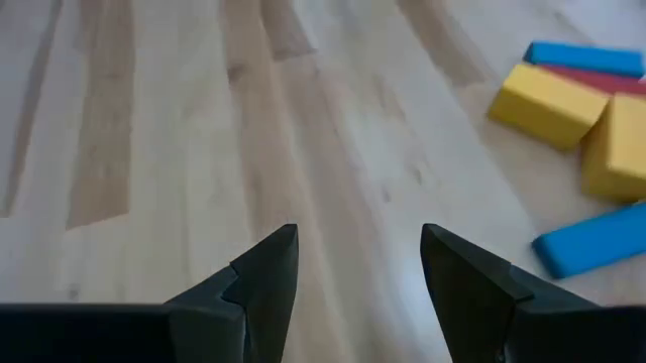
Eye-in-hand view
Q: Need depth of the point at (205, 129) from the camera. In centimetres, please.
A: 26.7cm
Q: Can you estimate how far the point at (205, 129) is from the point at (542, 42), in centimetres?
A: 28.2cm
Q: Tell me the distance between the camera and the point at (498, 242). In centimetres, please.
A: 20.1cm
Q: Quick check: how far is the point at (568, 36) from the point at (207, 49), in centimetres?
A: 33.0cm
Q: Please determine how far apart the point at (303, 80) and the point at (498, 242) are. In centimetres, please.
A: 19.9cm
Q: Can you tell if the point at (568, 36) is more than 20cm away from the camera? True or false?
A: true
